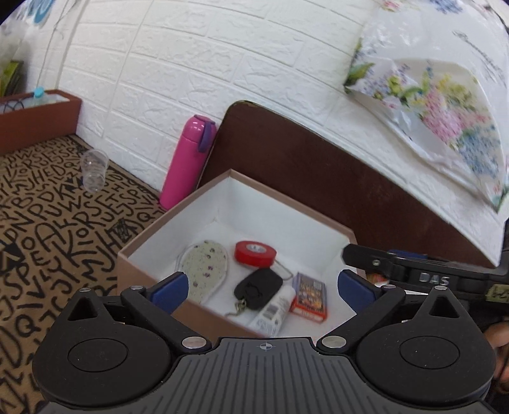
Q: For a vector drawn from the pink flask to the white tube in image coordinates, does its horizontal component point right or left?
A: Right.
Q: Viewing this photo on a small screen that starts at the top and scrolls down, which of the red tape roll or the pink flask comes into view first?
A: The pink flask.
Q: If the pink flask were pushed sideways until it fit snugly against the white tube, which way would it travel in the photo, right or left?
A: Right.
